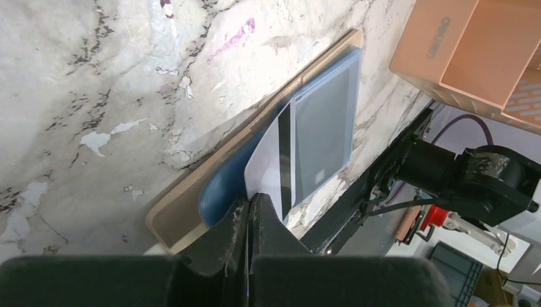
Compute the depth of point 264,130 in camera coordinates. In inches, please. 6.1 inches.
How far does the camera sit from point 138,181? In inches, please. 4.4 inches.
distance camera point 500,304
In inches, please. 92.7 inches.
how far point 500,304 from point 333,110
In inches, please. 117.8 inches.
